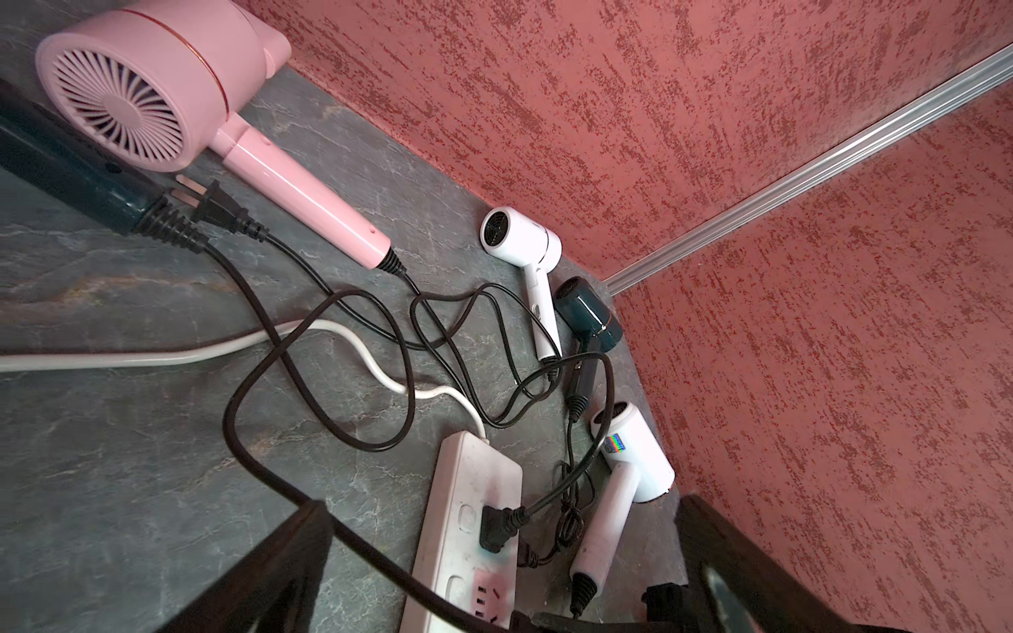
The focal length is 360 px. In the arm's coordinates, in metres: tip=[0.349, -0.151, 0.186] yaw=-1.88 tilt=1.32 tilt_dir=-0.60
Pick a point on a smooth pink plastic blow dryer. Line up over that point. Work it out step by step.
Smooth pink plastic blow dryer: pixel (153, 73)
Spot straight below the gripper: (253, 581)
Offset right in the picture ~ -0.157 m
Offset up in the picture ~ 0.188 m
Picture right, in the arm's axes = (cos(yaw), sin(yaw)) = (cos(-1.88), sin(-1.88)) = (-0.304, -0.953)
Picture up, in the arm's axes = (-sin(yaw), cos(yaw)) = (0.953, -0.304)
Move = offset right * picture right + offset up * picture up = -0.157 * (-0.304, -0.953) + 0.188 * (0.953, -0.304) = (0.227, 0.092) m
New position = tip + move = (0.349, -0.151) + (0.227, 0.092) = (0.576, -0.059) m
Distance to move = sqrt(0.227**2 + 0.092**2) = 0.245 m
Lined up already (within 0.02 m)? 0.245 >= 0.02, so no
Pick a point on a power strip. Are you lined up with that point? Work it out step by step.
Power strip: pixel (469, 574)
Spot straight below the gripper: (253, 581)
Offset right in the picture ~ 0.124 m
Offset up in the picture ~ 0.010 m
Picture right, in the arm's axes = (cos(yaw), sin(yaw)) = (cos(-1.88), sin(-1.88)) = (-0.304, -0.953)
Picture up, in the arm's axes = (-sin(yaw), cos(yaw)) = (0.953, -0.304)
Move = offset right * picture right + offset up * picture up = 0.124 * (-0.304, -0.953) + 0.010 * (0.953, -0.304) = (-0.028, -0.121) m
New position = tip + move = (0.349, -0.151) + (-0.028, -0.121) = (0.321, -0.272) m
Distance to move = sqrt((-0.028)**2 + (-0.121)**2) = 0.124 m
Lined up (within 0.02 m)? 0.124 >= 0.02, so no
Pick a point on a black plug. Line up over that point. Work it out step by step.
Black plug: pixel (216, 209)
Spot straight below the gripper: (253, 581)
Offset right in the picture ~ -0.106 m
Offset up in the picture ~ 0.174 m
Picture right, in the arm's axes = (cos(yaw), sin(yaw)) = (cos(-1.88), sin(-1.88)) = (-0.304, -0.953)
Picture up, in the arm's axes = (-sin(yaw), cos(yaw)) = (0.953, -0.304)
Move = offset right * picture right + offset up * picture up = -0.106 * (-0.304, -0.953) + 0.174 * (0.953, -0.304) = (0.198, 0.048) m
New position = tip + move = (0.349, -0.151) + (0.198, 0.048) = (0.547, -0.103) m
Distance to move = sqrt(0.198**2 + 0.048**2) = 0.204 m
Lined up already (within 0.02 m)? 0.204 >= 0.02, so no
